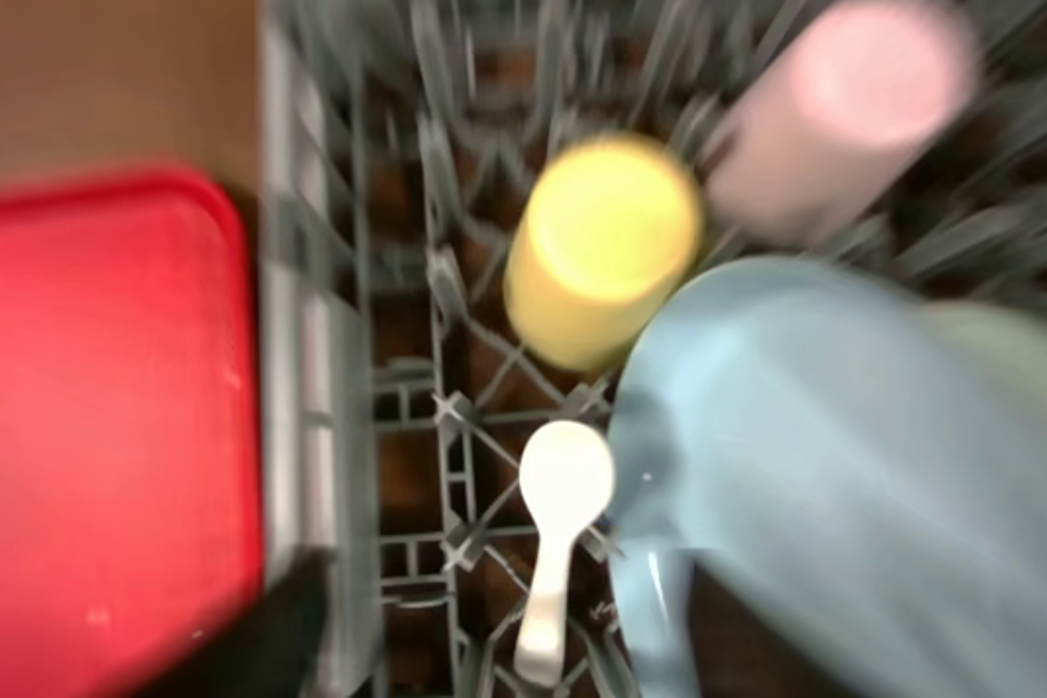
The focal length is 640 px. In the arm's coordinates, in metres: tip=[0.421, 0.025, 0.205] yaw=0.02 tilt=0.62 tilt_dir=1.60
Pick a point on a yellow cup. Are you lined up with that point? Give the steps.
Yellow cup: pixel (602, 240)
Going straight down, the gripper lands at: (505, 501)
Offset right in the image ≈ 0.033 m
Offset up in the image ≈ 0.089 m
Image right, in the arm's axes = (cos(yaw), sin(yaw)) = (cos(0.02), sin(0.02)) = (1.000, 0.020)
Image up, in the arm's axes = (-sin(yaw), cos(yaw)) = (-0.020, 1.000)
Move = offset right × image right + offset up × image up = 0.033 × (1.000, 0.020) + 0.089 × (-0.020, 1.000) = (0.031, 0.090) m
New position = tip + move = (0.421, 0.025) + (0.031, 0.090) = (0.452, 0.115) m
Distance to move = √(0.031² + 0.090²) = 0.095 m
Lined up (within 0.02 m)? 0.095 ≥ 0.02, so no
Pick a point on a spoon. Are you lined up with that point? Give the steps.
Spoon: pixel (553, 522)
Going straight down, the gripper lands at: (505, 501)
Offset right in the image ≈ 0.018 m
Offset up in the image ≈ -0.004 m
Image right, in the arm's axes = (cos(yaw), sin(yaw)) = (cos(0.02), sin(0.02)) = (1.000, 0.020)
Image up, in the arm's axes = (-sin(yaw), cos(yaw)) = (-0.020, 1.000)
Move = offset right × image right + offset up × image up = 0.018 × (1.000, 0.020) + (-0.004) × (-0.020, 1.000) = (0.018, -0.004) m
New position = tip + move = (0.421, 0.025) + (0.018, -0.004) = (0.439, 0.021) m
Distance to move = √(0.018² + (-0.004)²) = 0.018 m
Lined up (within 0.02 m)? 0.018 < 0.02, so yes
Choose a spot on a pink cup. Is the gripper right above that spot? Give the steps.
Pink cup: pixel (842, 100)
Going straight down, the gripper lands at: (505, 501)
Offset right in the image ≈ 0.112 m
Offset up in the image ≈ 0.135 m
Image right, in the arm's axes = (cos(yaw), sin(yaw)) = (cos(0.02), sin(0.02)) = (1.000, 0.020)
Image up, in the arm's axes = (-sin(yaw), cos(yaw)) = (-0.020, 1.000)
Move = offset right × image right + offset up × image up = 0.112 × (1.000, 0.020) + 0.135 × (-0.020, 1.000) = (0.109, 0.137) m
New position = tip + move = (0.421, 0.025) + (0.109, 0.137) = (0.530, 0.162) m
Distance to move = √(0.109² + 0.137²) = 0.175 m
Lined up (within 0.02 m)? 0.175 ≥ 0.02, so no
